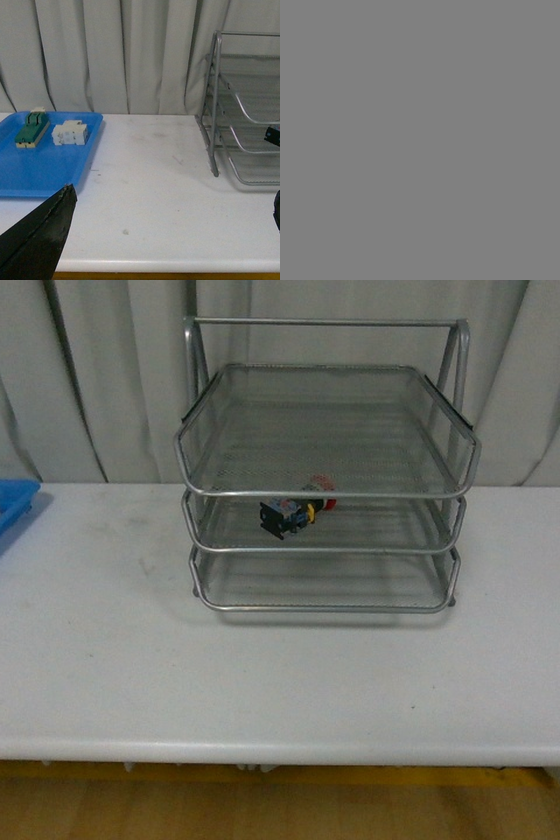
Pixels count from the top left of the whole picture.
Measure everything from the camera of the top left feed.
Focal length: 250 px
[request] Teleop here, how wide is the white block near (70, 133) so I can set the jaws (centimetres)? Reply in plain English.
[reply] The true width of the white block near (70, 133) is 8.5 centimetres.
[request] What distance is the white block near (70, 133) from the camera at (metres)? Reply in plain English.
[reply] The depth of the white block near (70, 133) is 0.592 metres.
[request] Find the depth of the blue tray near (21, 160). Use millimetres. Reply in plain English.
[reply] The camera sees the blue tray near (21, 160) at a depth of 547 millimetres.
